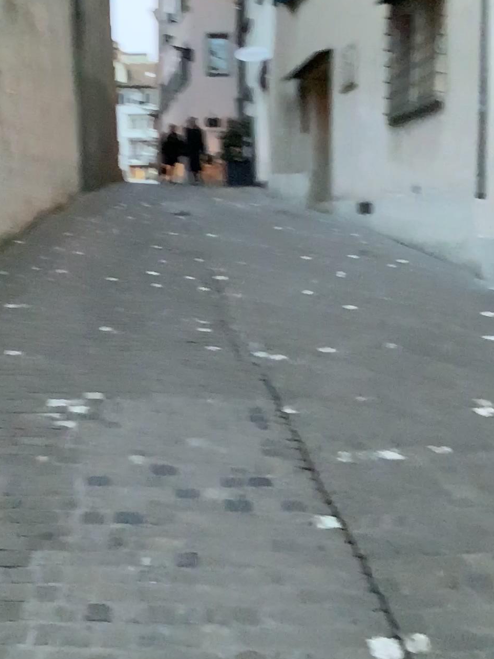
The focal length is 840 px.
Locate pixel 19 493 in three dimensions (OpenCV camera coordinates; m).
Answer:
(-0.88, 0.64, 3.25)

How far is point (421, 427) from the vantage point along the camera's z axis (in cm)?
419

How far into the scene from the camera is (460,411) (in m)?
4.40

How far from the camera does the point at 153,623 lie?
8.13ft

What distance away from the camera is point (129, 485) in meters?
3.41

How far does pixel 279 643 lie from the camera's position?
8.00ft

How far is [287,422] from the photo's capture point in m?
4.22

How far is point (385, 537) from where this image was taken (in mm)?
3114

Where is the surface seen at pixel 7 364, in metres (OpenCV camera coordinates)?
(-1.38, 0.20, 4.80)

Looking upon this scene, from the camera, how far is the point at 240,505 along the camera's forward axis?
130 inches

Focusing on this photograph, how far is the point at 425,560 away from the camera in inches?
116
